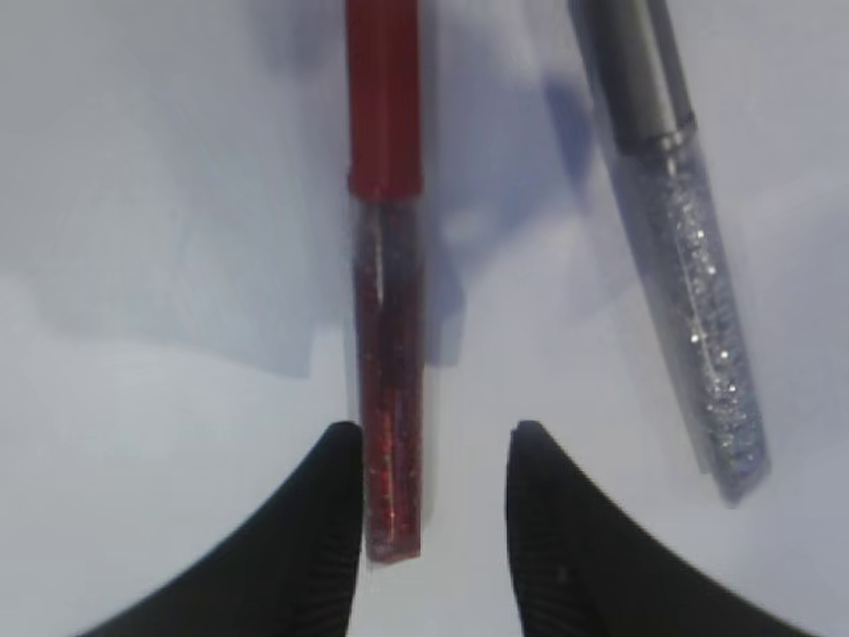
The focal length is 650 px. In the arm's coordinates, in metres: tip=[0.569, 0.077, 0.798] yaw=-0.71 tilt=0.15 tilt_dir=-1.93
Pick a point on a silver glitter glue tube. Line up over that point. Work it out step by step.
Silver glitter glue tube: at (661, 182)
Going straight down, the gripper lands at: (430, 389)
Gap right in the image ≈ 0.042 m
Gap up in the image ≈ 0.046 m
Image right, in the arm's axes = (cos(yaw), sin(yaw)) = (cos(-0.71), sin(-0.71)) = (0.758, -0.652)
Image up, in the arm's axes = (-sin(yaw), cos(yaw)) = (0.652, 0.758)
Move = gap right × image right + gap up × image up = 0.042 × (0.758, -0.652) + 0.046 × (0.652, 0.758) = (0.062, 0.007) m
Target = tip + move = (0.569, 0.077) + (0.062, 0.007) = (0.631, 0.084) m
Length of the move = √(0.062² + 0.007²) = 0.062 m
Lined up already (within 0.02 m)? 0.062 ≥ 0.02, so no
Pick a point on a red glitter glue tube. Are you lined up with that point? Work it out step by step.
Red glitter glue tube: at (385, 179)
Going straight down, the gripper lands at: (430, 389)
Gap right in the image ≈ -0.008 m
Gap up in the image ≈ 0.049 m
Image right, in the arm's axes = (cos(yaw), sin(yaw)) = (cos(-0.71), sin(-0.71)) = (0.758, -0.652)
Image up, in the arm's axes = (-sin(yaw), cos(yaw)) = (0.652, 0.758)
Move = gap right × image right + gap up × image up = -0.008 × (0.758, -0.652) + 0.049 × (0.652, 0.758) = (0.026, 0.042) m
Target = tip + move = (0.569, 0.077) + (0.026, 0.042) = (0.595, 0.119) m
Length of the move = √(0.026² + 0.042²) = 0.049 m
Lined up (within 0.02 m)? 0.049 ≥ 0.02, so no
